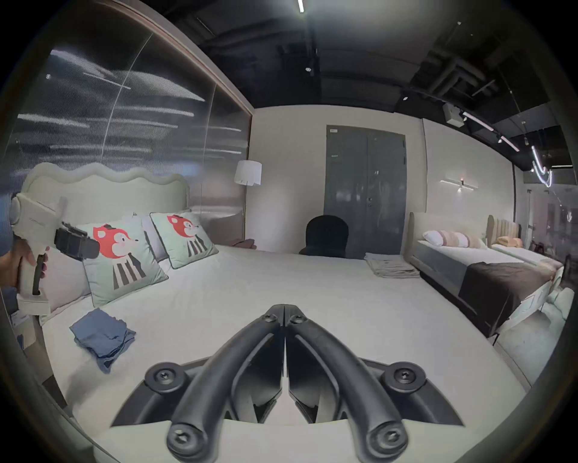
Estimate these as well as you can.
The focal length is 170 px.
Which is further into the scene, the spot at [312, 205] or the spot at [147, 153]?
The spot at [312, 205].
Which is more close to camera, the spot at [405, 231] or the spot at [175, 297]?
The spot at [175, 297].
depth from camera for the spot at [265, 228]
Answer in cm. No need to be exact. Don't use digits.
Two hundred eighty-eight centimetres.
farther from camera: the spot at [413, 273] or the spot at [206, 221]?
The spot at [206, 221].
